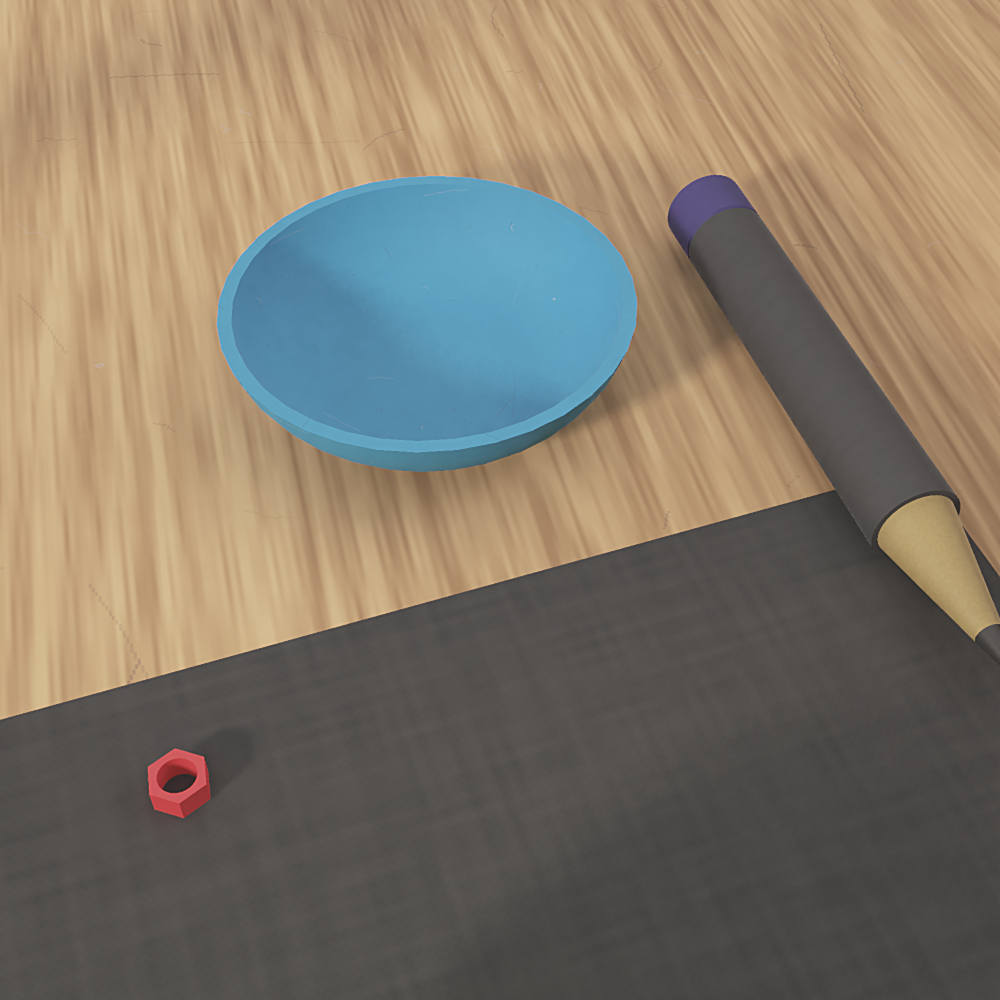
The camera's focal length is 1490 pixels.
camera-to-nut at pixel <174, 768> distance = 10.2 in
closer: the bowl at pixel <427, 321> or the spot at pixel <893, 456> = the spot at pixel <893, 456>
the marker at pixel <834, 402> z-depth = 11.7 in
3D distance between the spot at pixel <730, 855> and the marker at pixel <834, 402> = 3.8 in
